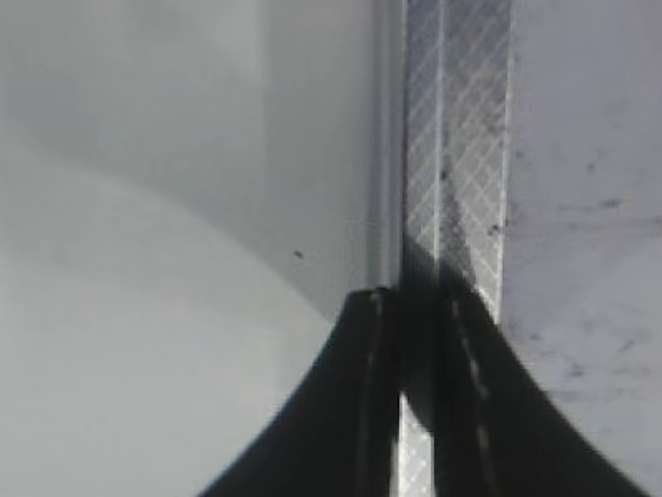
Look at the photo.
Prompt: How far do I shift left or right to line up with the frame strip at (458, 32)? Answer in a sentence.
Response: It comes to 0.5 centimeters to the right.

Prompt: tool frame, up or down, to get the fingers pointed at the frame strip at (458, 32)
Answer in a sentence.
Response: Move up.

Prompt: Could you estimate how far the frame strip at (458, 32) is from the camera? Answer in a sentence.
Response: It's 11.1 centimeters away.

